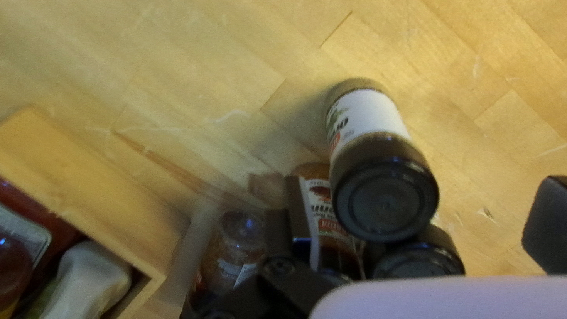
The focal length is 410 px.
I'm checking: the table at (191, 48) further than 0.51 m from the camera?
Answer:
No
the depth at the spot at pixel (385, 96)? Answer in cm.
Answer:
Around 23.9 cm
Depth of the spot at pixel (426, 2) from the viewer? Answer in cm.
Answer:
Around 24.0 cm
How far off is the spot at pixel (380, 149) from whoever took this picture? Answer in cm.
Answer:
Around 17.5 cm
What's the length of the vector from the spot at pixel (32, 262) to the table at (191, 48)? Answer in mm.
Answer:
Around 180 mm
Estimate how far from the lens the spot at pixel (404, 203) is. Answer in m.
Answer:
Around 0.176 m
